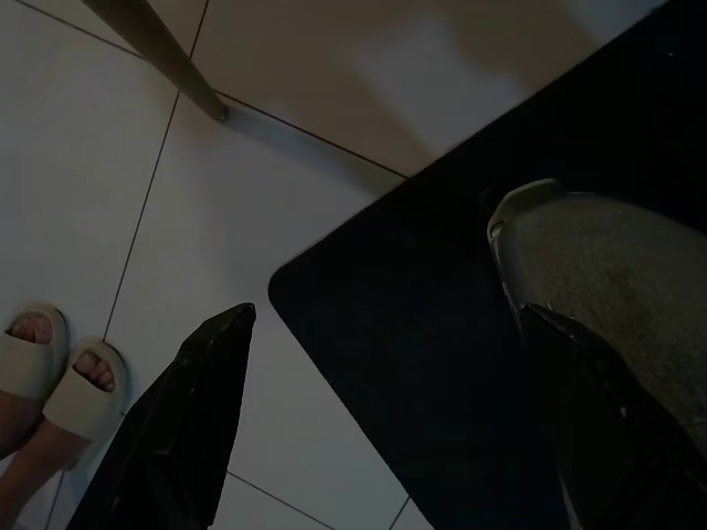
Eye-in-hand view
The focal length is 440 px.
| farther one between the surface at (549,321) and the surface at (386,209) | The surface at (386,209) |
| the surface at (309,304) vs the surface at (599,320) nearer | The surface at (599,320) |
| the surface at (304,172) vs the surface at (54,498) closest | The surface at (304,172) |
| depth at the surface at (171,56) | 34.5 cm |
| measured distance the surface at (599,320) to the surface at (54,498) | 78.7 cm |
